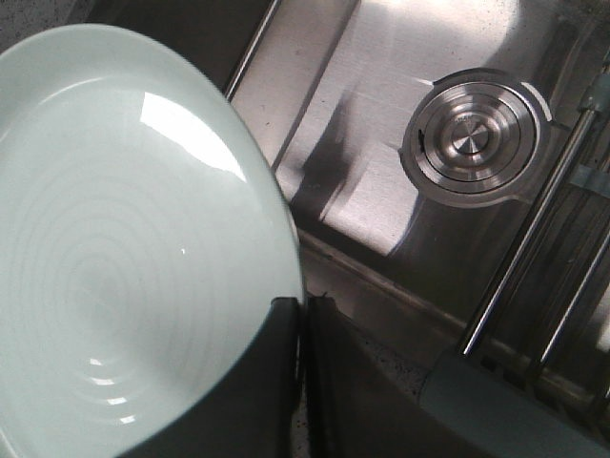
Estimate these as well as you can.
Q1. How much is the width of the drain? Roughly is fine. Tell me briefly.
A1. Probably around 11 cm.

Q2. Estimate the distance that separates the plate at [149, 239] and the drain at [473, 133]. Roughly is fine. Answer in a sentence.
A2. It comes to 36 cm.

